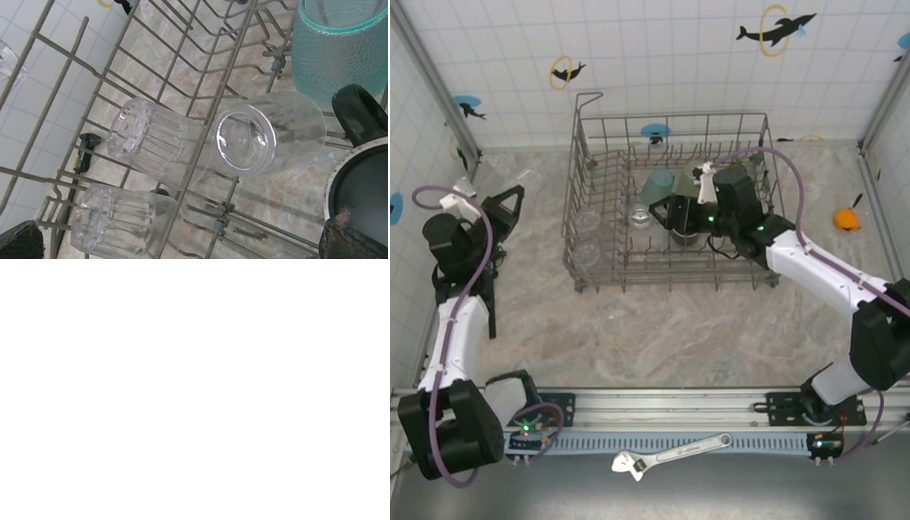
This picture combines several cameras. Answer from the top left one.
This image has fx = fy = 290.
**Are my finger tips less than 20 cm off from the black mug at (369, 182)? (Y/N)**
Y

